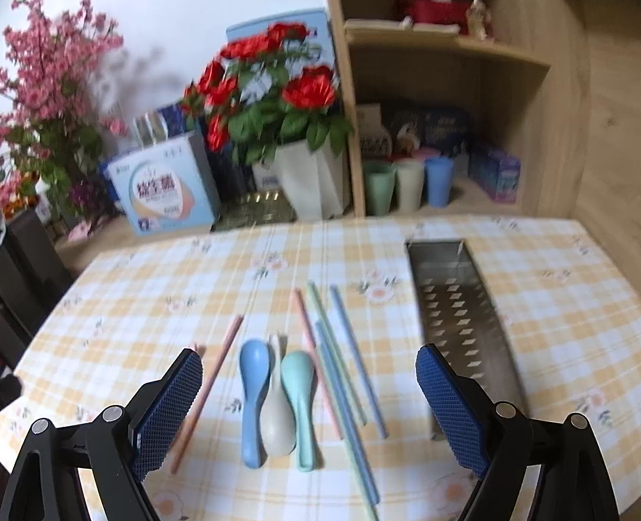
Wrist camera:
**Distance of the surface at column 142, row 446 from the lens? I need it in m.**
0.057

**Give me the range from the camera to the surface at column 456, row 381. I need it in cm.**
8.3

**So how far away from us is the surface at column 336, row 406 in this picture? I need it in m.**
0.266

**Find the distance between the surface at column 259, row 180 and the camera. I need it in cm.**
82.1

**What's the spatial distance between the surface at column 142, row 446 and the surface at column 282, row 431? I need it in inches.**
8.3

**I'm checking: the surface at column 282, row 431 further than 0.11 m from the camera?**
yes

